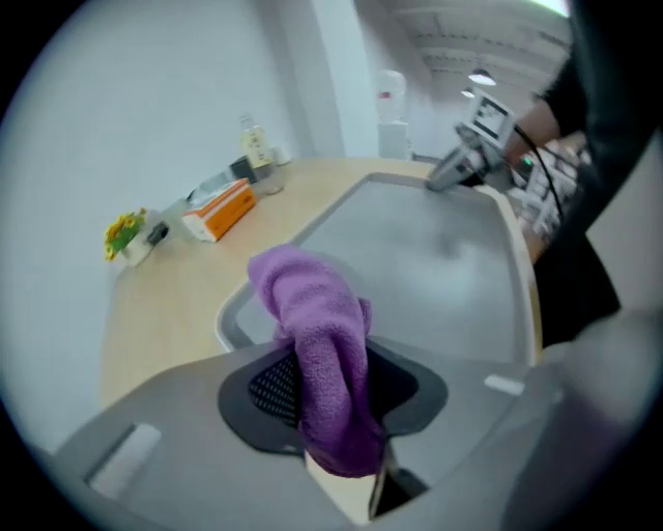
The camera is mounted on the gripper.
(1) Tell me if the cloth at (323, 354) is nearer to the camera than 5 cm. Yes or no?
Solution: no
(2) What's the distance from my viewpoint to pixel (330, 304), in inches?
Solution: Somewhere near 3.7 in.
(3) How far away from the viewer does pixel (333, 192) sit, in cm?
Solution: It's roughly 33.6 cm from the lens.
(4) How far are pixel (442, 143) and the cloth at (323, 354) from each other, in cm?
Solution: The distance is about 469.3 cm.
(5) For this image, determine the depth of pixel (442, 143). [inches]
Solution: 105.8 in or so.
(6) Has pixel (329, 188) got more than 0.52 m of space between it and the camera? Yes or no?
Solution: no
